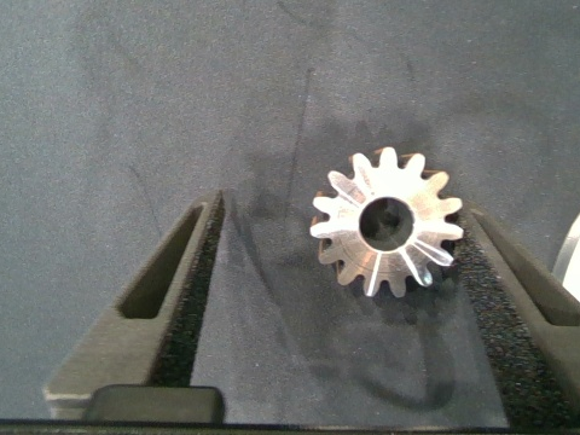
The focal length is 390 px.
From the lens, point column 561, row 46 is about 120 mm away.
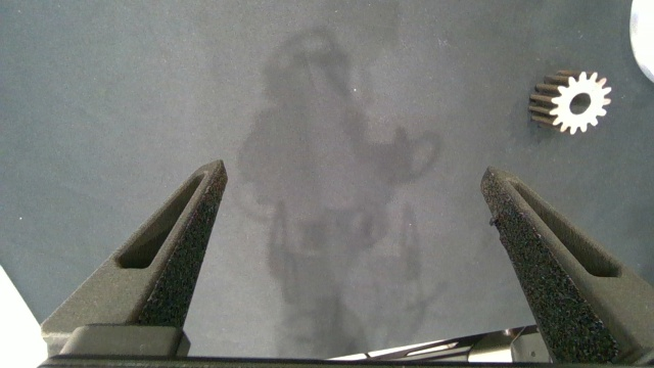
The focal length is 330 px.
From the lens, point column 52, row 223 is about 268 mm away.
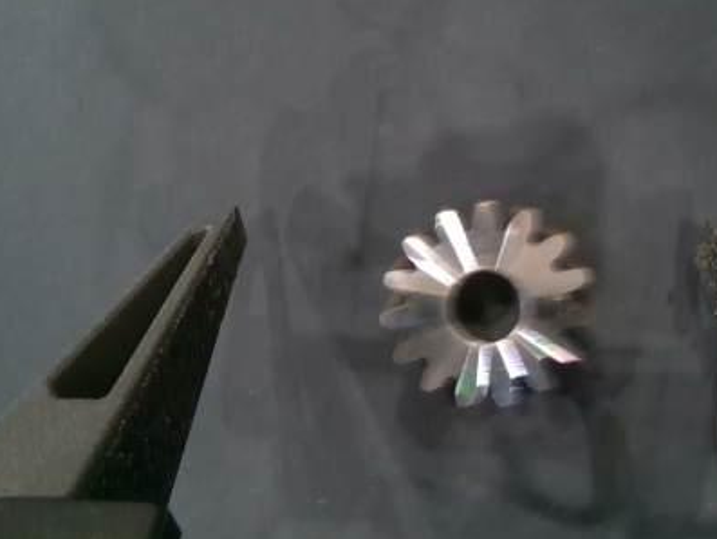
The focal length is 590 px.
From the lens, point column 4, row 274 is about 160 mm away.
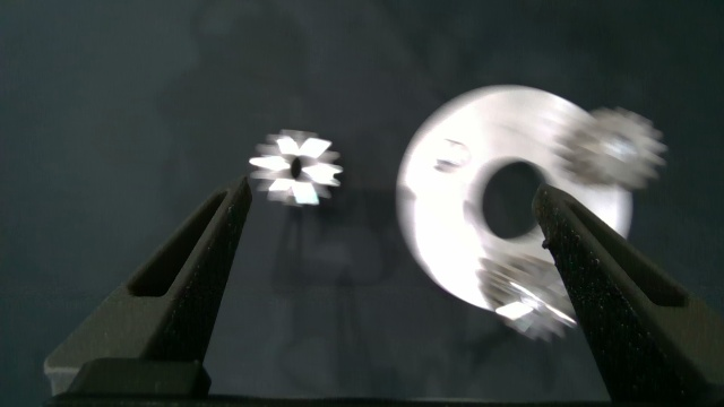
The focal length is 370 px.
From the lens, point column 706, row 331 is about 71 mm away.
